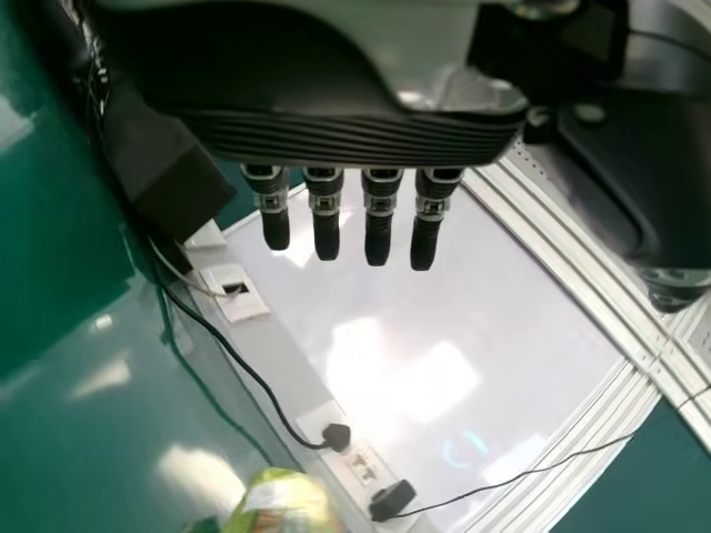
I'd like the distance from the camera to the spot at (584, 253).
a) 363 millimeters
b) 773 millimeters
c) 1645 millimeters
d) 171 millimeters
b) 773 millimeters
What distance separates the spot at (479, 281) from the camera?
a) 269 millimeters
b) 445 millimeters
c) 736 millimeters
d) 163 millimeters
c) 736 millimeters
Quick one: depth of the spot at (494, 224)?
a) 549 millimeters
b) 1152 millimeters
c) 795 millimeters
d) 379 millimeters
c) 795 millimeters
i need the depth for the spot at (403, 268)
a) 727 millimeters
b) 416 millimeters
a) 727 millimeters
Estimate how far from the lens the spot at (494, 243) is.
a) 242 millimeters
b) 777 millimeters
c) 526 millimeters
d) 357 millimeters
b) 777 millimeters
